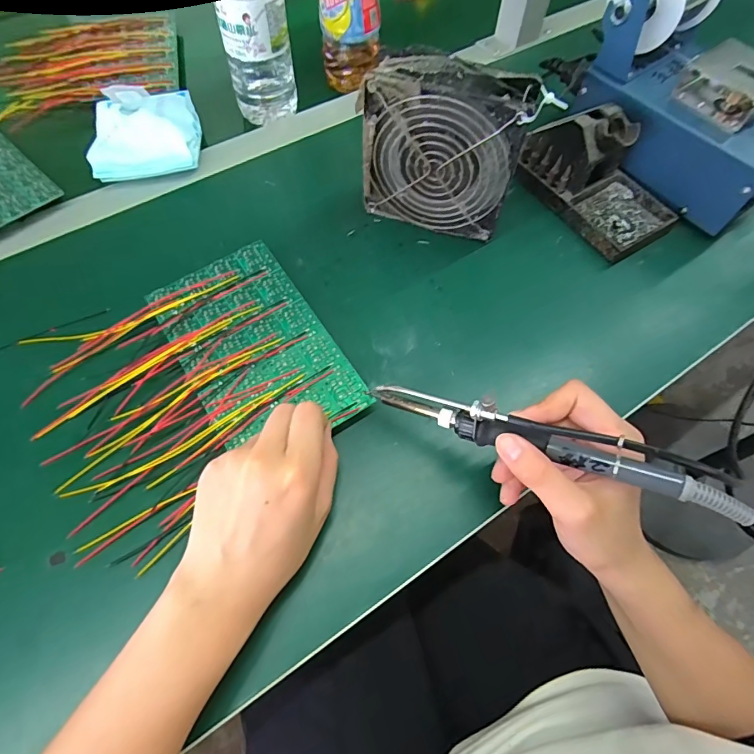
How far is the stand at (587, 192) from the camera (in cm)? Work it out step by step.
Edges: (563, 118), (623, 259)
Physical size ≈ 13.4 cm
Size in pixels = √((623 - 563)² + (259 - 118)²) = 153 px
Focal length ≈ 440 px
Depth = focal length · physical size / size in pixels = 440 · 13.4 / 153 = 38.5 cm
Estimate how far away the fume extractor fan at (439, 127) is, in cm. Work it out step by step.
Edges: (356, 102), (523, 143)
Physical size ≈ 13.7 cm
Size in pixels = √((523 - 356)² + (143 - 102)²) = 172 px
Depth = focal length · physical size / size in pixels = 440 · 13.7 / 172 = 35.0 cm
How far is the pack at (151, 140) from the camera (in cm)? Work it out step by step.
Edges: (88, 149), (201, 148)
Physical size ≈ 10.6 cm
Size in pixels = √((201 - 88)² + (149 - 148)²) = 113 px
Depth = focal length · physical size / size in pixels = 440 · 10.6 / 113 = 41.3 cm
